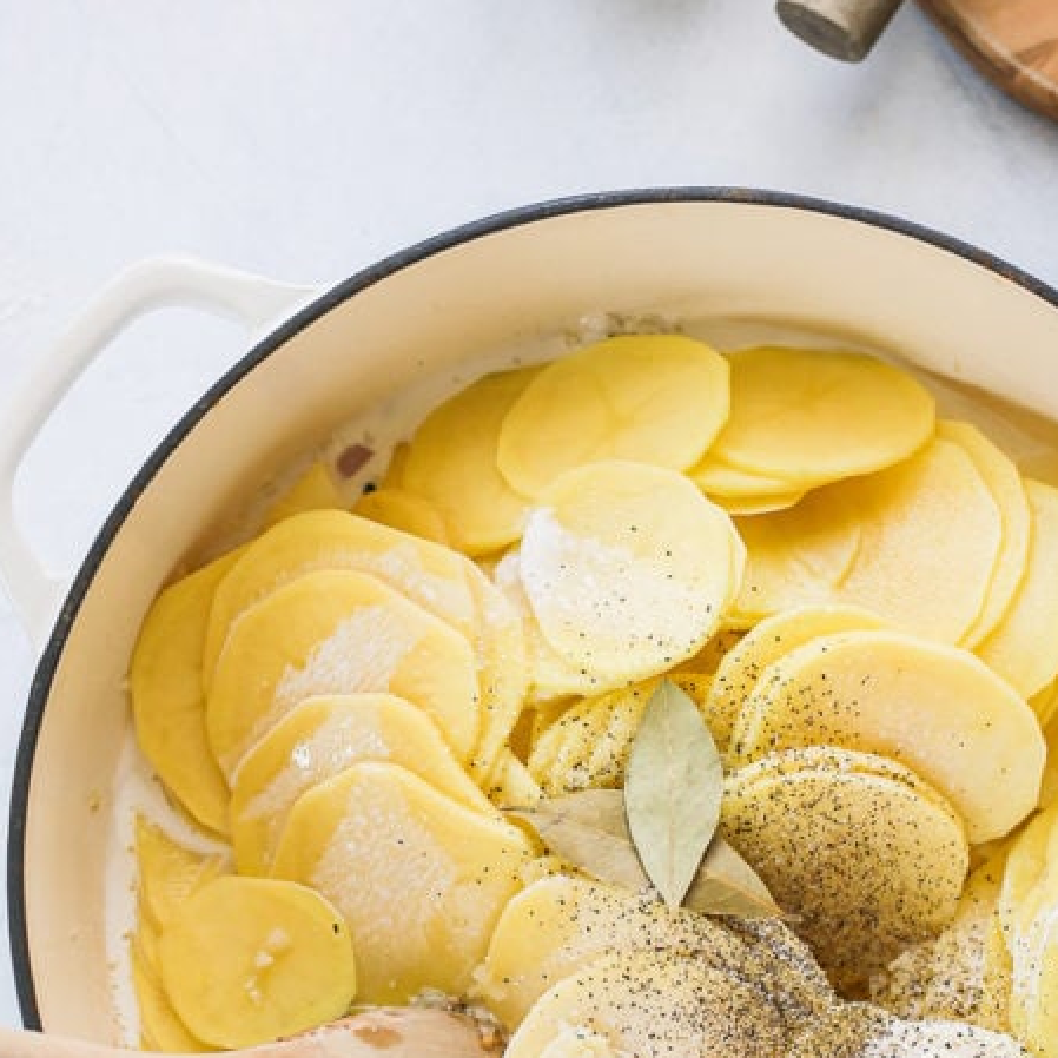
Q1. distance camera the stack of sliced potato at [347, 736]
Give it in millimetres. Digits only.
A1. 712

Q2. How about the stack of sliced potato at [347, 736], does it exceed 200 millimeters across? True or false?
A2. false

